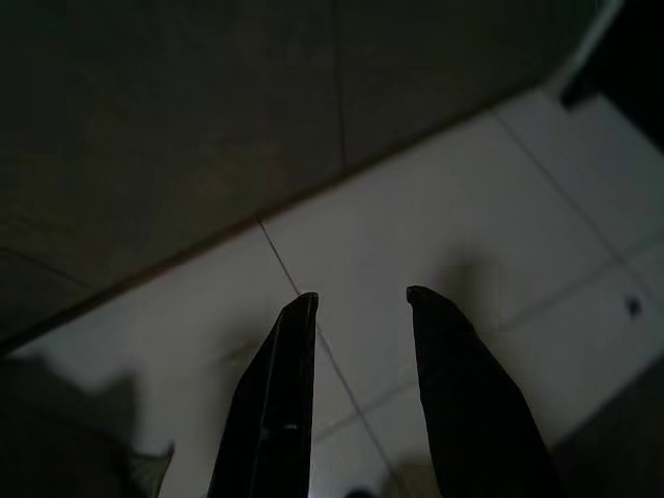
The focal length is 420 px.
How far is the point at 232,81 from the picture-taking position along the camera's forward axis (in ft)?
1.685

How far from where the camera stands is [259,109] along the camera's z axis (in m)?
0.577

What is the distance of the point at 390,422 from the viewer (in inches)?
28.12

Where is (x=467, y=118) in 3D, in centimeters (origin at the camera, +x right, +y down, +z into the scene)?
(30.6, -27.2, 95.8)

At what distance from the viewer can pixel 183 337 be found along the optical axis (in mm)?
801

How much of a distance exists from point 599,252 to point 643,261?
9.2cm

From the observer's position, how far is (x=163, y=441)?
2.420 ft

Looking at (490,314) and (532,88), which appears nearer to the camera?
(490,314)

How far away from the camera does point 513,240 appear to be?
2.773ft

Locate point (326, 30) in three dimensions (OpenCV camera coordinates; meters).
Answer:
(-0.008, -0.255, 0.516)

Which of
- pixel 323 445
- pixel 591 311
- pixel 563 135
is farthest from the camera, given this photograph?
pixel 563 135

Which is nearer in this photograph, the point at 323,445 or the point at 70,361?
the point at 323,445

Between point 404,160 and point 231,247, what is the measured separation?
0.410m

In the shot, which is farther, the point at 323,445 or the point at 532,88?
the point at 532,88

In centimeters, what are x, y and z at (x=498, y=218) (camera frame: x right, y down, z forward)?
(34.0, -4.1, 86.1)

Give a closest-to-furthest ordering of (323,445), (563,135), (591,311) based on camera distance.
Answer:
(323,445) → (591,311) → (563,135)

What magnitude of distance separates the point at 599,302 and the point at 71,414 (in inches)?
40.84

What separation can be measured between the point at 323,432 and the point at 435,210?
47.7 centimetres

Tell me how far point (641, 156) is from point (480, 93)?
1.307ft

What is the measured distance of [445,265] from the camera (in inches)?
32.49

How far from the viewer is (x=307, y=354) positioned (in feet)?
0.268

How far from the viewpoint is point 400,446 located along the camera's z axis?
0.699 meters

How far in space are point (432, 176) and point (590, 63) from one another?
15.29 inches
